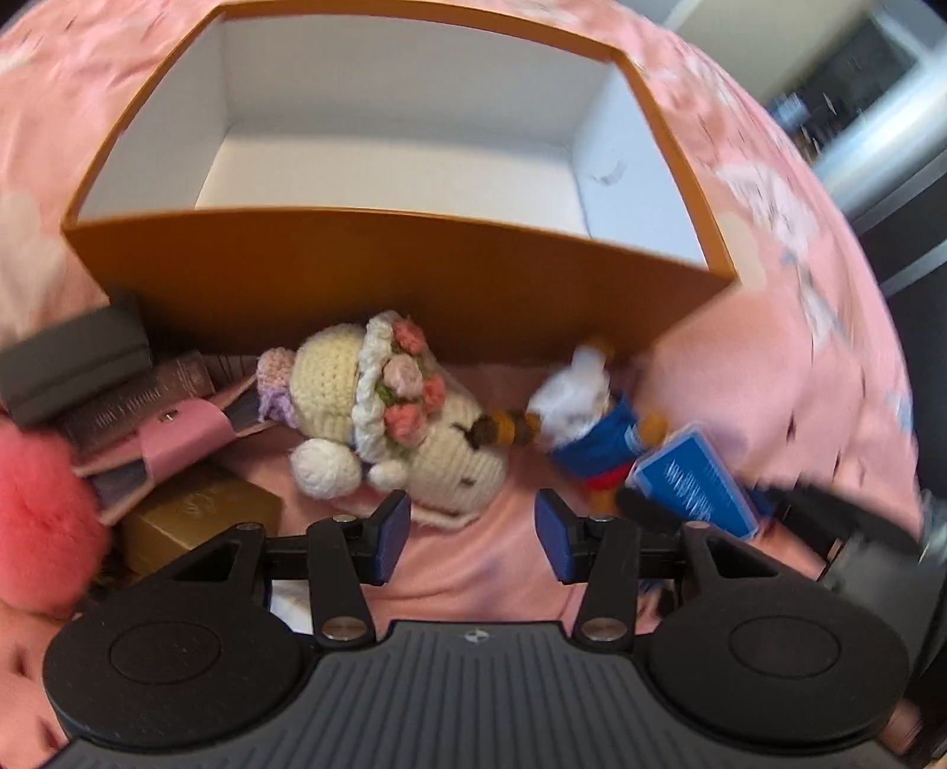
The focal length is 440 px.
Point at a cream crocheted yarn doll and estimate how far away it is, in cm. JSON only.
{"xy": [370, 398], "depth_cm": 17.4}
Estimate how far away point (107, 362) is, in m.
0.13
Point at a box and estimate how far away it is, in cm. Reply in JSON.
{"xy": [488, 177], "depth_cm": 32.2}
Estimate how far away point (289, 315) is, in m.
0.19
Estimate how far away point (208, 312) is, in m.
0.18
